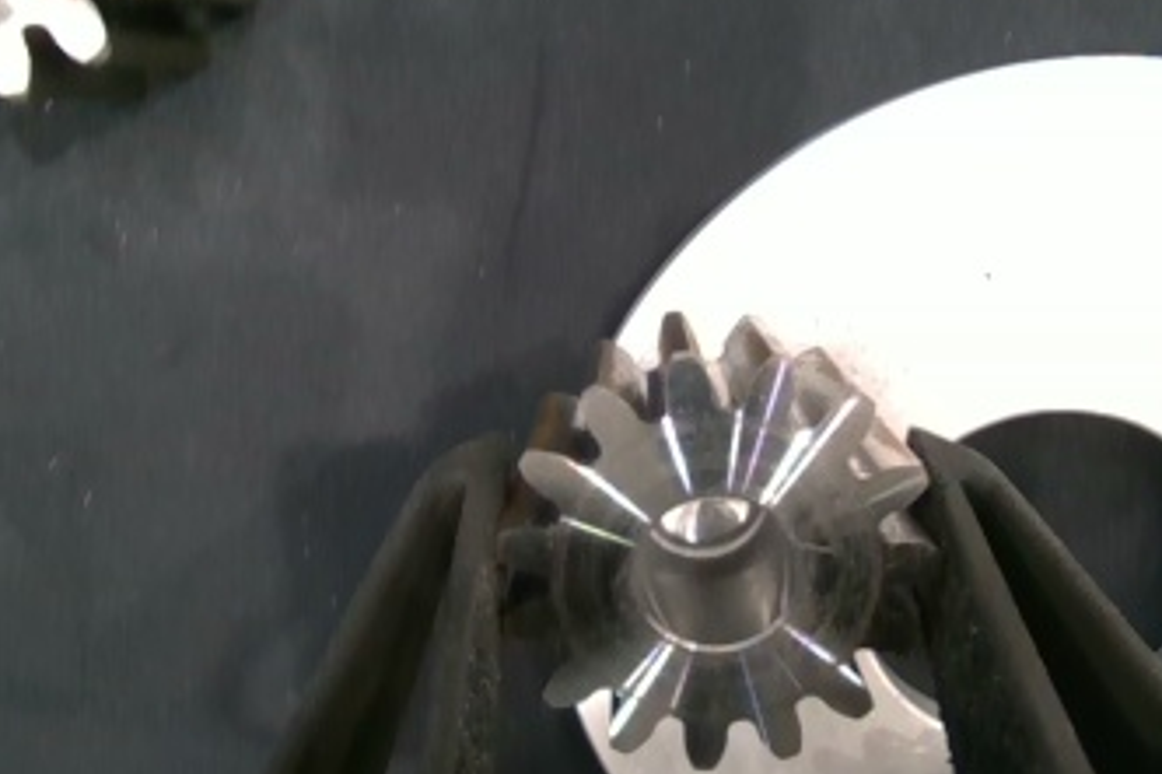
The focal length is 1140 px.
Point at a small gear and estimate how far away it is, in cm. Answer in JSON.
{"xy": [708, 551], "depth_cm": 10.5}
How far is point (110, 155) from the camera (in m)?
0.153
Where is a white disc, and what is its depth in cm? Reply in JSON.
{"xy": [1027, 239], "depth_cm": 14.0}
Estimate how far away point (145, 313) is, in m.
0.161
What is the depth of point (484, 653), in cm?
9.5
